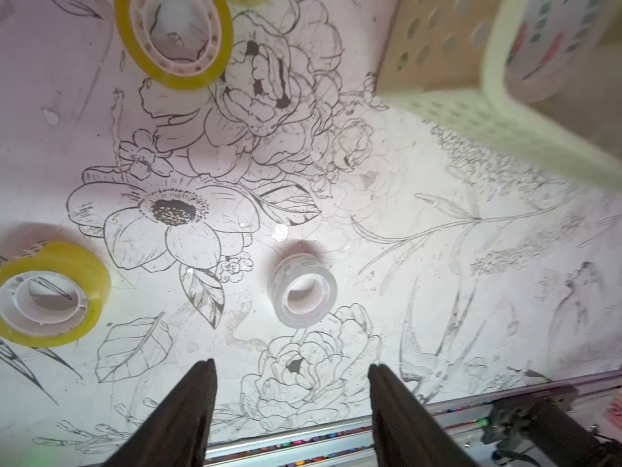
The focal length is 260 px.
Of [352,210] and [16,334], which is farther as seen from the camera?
[352,210]

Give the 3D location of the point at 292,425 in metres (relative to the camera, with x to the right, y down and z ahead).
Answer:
(-0.019, 0.170, 0.249)

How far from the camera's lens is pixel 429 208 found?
0.221 metres

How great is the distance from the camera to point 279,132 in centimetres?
15.5

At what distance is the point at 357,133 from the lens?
0.175 meters

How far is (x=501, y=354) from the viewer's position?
0.349 m

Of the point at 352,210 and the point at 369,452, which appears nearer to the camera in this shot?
the point at 352,210

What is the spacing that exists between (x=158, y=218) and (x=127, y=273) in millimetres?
37

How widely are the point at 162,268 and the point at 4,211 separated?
7.6 cm

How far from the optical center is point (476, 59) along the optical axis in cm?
9.8

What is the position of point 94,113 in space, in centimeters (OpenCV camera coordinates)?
(-10.5, -5.5, 11.8)

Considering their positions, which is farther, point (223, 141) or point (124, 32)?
point (223, 141)

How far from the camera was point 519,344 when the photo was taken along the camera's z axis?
1.171 ft

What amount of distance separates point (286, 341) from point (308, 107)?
0.535 feet

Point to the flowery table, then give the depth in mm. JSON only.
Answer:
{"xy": [457, 283], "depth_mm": 268}

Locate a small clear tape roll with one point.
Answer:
(283,271)

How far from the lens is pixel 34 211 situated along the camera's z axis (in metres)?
0.122

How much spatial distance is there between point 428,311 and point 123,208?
0.873 feet

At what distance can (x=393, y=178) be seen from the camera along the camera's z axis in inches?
7.81
